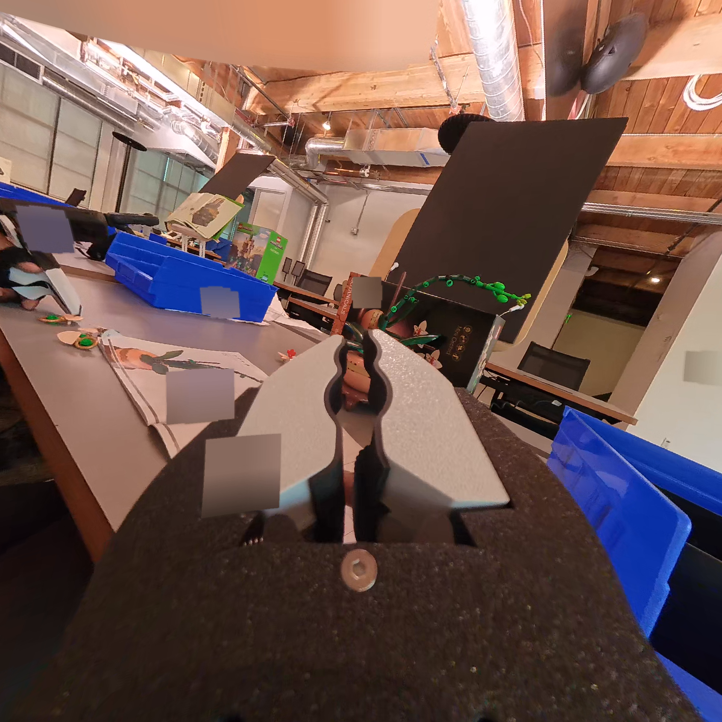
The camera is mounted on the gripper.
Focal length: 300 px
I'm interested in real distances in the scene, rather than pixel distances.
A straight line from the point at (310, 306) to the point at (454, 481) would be 2.5 m long.
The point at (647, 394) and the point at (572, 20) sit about 3.8 m from each other.
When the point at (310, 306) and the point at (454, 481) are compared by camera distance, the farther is the point at (310, 306).
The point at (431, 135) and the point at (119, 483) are 4.3 m apart.
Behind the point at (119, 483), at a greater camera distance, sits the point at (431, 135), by 3.3 m.
